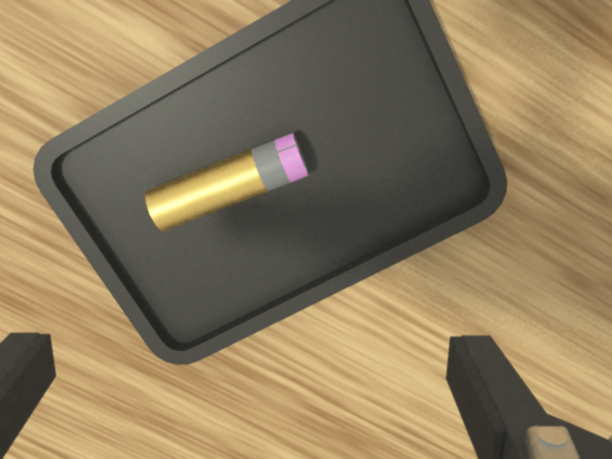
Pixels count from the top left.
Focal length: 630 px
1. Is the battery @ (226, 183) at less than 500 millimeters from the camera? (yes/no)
Yes
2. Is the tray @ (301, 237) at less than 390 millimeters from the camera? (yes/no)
Yes
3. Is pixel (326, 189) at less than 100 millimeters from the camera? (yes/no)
No
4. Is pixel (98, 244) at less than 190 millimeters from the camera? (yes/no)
No
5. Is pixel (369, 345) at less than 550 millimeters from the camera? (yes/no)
Yes
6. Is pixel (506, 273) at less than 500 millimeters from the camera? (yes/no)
Yes
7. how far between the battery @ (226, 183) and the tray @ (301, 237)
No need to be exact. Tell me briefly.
Around 46 millimeters.
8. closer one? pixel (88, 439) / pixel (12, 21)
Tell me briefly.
Looks like pixel (12, 21).
